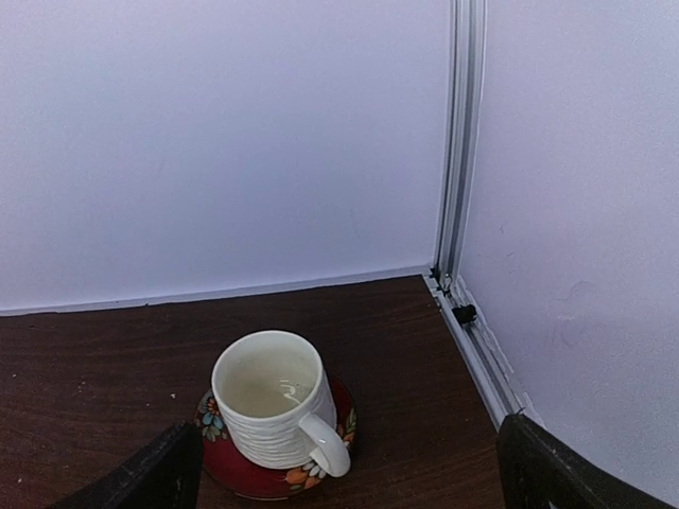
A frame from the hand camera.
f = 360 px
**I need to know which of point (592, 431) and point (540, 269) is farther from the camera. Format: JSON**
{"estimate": "point (540, 269)"}

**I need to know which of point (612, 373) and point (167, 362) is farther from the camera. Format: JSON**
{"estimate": "point (167, 362)"}

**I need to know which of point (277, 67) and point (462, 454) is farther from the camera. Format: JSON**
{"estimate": "point (277, 67)"}

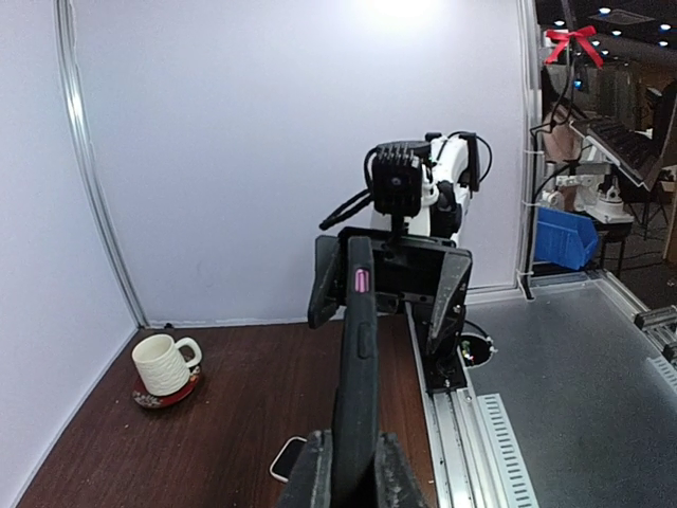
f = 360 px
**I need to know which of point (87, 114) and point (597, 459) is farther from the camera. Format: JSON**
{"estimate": "point (87, 114)"}

